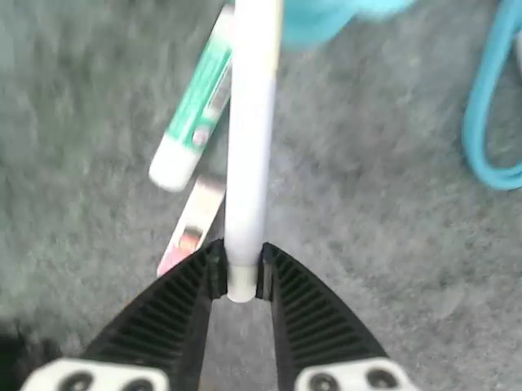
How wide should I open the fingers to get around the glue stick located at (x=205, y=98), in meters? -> 0.019 meters
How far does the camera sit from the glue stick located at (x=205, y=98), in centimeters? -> 16.7 centimeters
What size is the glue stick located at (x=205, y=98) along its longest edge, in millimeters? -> 76 millimeters
